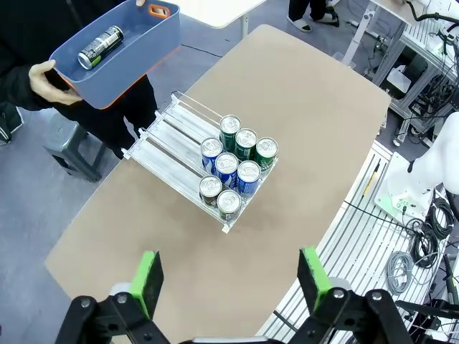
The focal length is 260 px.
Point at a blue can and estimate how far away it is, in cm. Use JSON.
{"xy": [226, 163], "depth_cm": 57.0}
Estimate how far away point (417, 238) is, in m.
0.741
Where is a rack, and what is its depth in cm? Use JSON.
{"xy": [166, 150], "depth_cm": 73.3}
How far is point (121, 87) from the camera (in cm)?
47.4
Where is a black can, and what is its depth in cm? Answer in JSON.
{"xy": [104, 44], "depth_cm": 48.7}
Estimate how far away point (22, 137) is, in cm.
176.2
